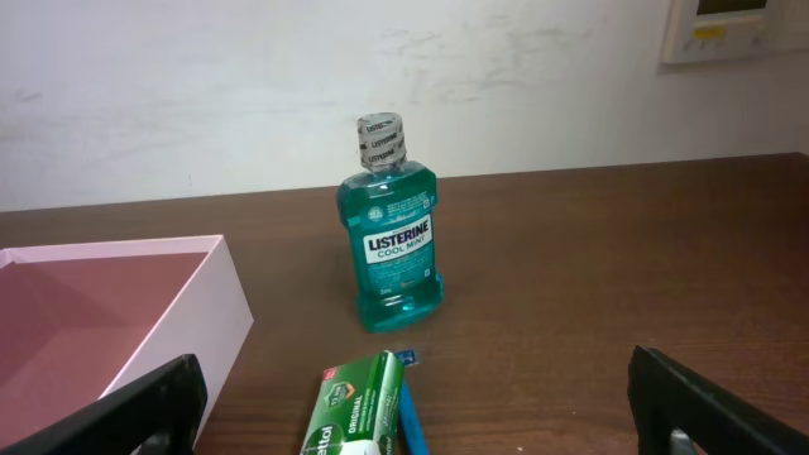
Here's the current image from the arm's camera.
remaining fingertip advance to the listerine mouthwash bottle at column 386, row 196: 7.9 inches
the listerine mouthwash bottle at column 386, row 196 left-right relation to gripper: left
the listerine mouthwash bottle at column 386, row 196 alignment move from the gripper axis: left: 0.5 inches, then down: 1.2 inches
